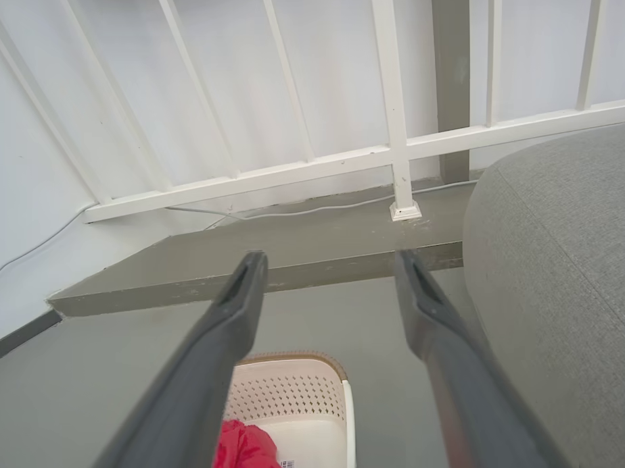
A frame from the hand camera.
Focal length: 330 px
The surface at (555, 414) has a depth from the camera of 27.1 centimeters.
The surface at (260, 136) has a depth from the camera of 101.9 centimeters.
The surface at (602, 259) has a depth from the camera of 26.1 centimeters.
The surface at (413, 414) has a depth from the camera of 50.6 centimeters.
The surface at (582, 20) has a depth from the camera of 73.9 centimeters.
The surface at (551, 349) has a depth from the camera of 28.0 centimeters.
